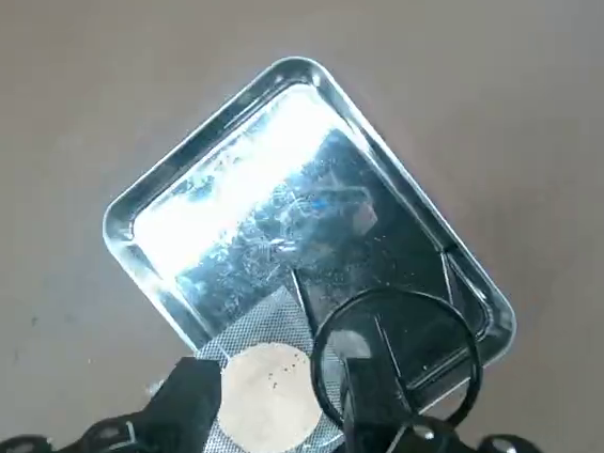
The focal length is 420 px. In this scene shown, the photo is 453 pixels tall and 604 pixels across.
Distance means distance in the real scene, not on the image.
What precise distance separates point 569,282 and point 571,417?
107 mm

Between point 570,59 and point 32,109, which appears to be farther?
point 32,109

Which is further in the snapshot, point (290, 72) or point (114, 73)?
point (114, 73)

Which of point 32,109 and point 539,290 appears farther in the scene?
point 32,109

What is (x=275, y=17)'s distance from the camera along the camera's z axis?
306 millimetres

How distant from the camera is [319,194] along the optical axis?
0.31 meters

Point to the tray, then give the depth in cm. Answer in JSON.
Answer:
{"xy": [135, 222], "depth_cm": 32.3}

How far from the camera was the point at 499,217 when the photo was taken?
30.3 centimetres

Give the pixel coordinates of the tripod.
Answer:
[397,349]

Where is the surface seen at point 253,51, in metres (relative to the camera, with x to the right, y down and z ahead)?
(-0.035, -0.129, 0.309)

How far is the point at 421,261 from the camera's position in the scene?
31.0cm

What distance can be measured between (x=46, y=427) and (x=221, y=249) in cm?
21.7

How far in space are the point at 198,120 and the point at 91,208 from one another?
4.34 inches

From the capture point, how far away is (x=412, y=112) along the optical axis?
0.994 ft

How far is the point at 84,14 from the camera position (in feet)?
1.04

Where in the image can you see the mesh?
(278,321)

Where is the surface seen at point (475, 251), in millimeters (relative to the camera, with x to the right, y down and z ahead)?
(130, 19, 306)

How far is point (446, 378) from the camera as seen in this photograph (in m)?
0.31

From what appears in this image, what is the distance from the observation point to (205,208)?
0.32 metres

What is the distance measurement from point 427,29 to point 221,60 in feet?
0.49
